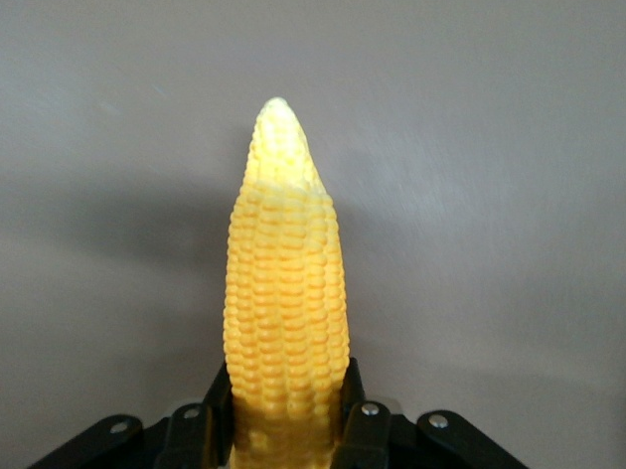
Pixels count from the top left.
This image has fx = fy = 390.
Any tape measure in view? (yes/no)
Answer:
No
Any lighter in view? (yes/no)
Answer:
No
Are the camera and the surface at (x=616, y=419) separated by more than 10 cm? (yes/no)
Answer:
Yes
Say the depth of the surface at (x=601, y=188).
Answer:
17.4 cm
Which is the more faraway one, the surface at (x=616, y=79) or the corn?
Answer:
The surface at (x=616, y=79)
